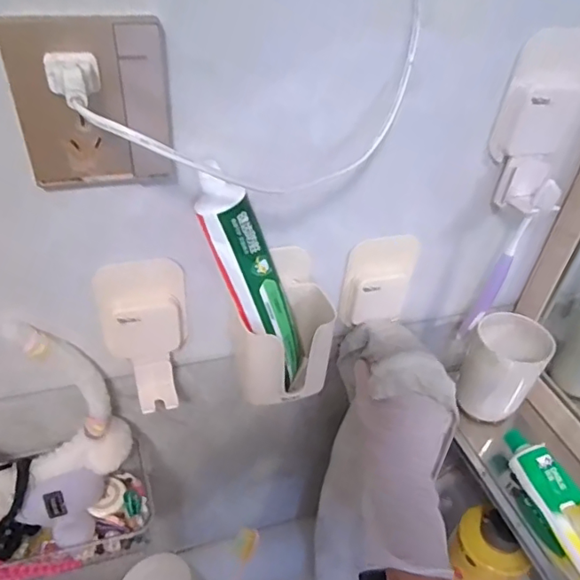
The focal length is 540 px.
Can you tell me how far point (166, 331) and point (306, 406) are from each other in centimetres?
21.2

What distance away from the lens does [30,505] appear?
43.5 centimetres

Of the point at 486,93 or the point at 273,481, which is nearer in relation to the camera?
the point at 486,93

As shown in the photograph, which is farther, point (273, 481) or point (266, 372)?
point (273, 481)

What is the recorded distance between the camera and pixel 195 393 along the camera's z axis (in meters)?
0.509

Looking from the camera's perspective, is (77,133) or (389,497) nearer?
(77,133)

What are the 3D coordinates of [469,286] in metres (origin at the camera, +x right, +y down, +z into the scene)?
(0.181, 0.001, 0.554)

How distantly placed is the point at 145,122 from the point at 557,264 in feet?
1.318

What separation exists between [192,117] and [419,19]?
15.6 centimetres

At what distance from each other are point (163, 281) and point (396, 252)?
0.202m

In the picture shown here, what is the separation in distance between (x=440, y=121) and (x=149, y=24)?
0.710 feet

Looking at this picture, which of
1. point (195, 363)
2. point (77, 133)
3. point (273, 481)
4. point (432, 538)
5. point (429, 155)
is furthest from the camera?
point (273, 481)

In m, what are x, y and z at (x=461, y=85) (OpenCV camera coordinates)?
(0.122, -0.141, 0.418)

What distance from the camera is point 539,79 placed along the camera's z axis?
0.430 meters

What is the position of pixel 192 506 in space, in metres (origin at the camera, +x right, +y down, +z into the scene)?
(-0.122, 0.270, 0.627)

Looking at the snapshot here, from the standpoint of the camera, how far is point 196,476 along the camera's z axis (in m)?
0.597

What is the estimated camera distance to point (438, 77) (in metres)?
0.408

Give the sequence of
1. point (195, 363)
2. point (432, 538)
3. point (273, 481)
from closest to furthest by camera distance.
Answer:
point (432, 538) → point (195, 363) → point (273, 481)

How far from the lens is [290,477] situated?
0.661m

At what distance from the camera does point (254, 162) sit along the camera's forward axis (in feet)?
1.294

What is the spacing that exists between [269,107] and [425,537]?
33.4 centimetres

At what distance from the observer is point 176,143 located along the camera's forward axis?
374mm

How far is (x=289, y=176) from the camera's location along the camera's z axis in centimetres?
40.7
